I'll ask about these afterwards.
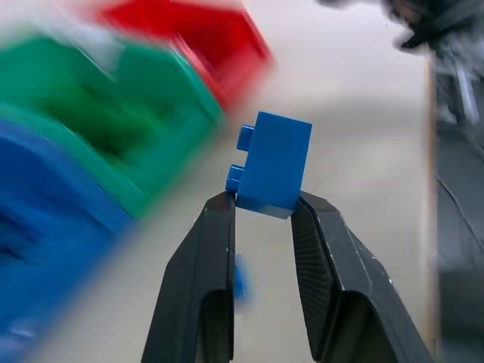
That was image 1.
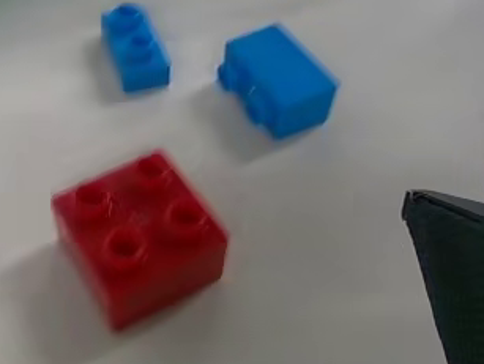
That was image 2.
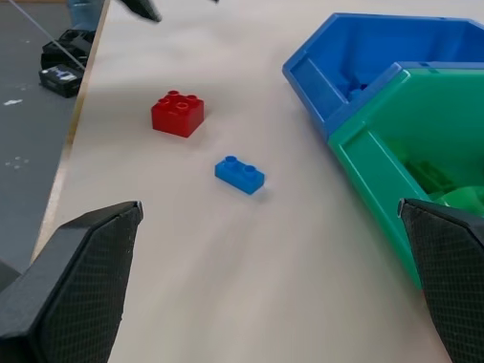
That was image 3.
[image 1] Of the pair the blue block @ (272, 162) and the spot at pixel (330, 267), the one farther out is the blue block @ (272, 162).
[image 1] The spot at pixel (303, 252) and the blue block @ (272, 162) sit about 31mm from each other.
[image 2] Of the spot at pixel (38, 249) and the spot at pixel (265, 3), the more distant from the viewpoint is the spot at pixel (265, 3).
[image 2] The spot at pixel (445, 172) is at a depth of 183mm.
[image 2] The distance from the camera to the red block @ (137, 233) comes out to 139mm.
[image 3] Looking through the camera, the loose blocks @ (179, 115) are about 289mm away.
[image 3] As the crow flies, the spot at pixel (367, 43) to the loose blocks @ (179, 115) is 184mm.
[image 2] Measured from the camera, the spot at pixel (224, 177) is 177mm away.
